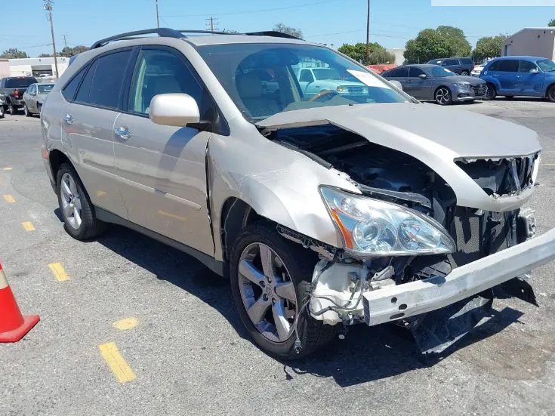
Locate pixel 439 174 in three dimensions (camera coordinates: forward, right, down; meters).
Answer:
(2.76, 0.83, -0.17)

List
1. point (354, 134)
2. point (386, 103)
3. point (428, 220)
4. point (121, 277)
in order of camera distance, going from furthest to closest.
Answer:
point (121, 277), point (386, 103), point (354, 134), point (428, 220)

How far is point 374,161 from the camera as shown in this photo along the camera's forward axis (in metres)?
3.24

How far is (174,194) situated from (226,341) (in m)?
1.10

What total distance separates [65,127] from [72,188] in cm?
64

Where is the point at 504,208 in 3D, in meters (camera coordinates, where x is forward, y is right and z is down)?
(2.91, 1.23, 0.00)

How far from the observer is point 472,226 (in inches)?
120

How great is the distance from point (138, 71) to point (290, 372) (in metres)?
2.70

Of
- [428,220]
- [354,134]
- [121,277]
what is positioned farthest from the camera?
[121,277]

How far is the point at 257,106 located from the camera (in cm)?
364

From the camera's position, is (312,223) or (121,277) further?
(121,277)

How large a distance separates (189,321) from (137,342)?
1.33ft

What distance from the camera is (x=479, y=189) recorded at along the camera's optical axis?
9.15 feet

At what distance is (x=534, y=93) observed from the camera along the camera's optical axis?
21.2m

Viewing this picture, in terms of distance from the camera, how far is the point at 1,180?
30.2 feet

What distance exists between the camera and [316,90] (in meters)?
4.06

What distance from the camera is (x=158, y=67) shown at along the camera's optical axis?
4.21 metres

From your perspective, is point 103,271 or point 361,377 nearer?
point 361,377

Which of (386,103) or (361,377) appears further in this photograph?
(386,103)

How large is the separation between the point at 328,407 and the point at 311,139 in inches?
62.7

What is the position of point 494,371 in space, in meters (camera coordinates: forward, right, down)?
(3.09, 1.25, 0.94)

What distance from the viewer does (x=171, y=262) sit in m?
4.98

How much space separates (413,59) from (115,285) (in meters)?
73.3
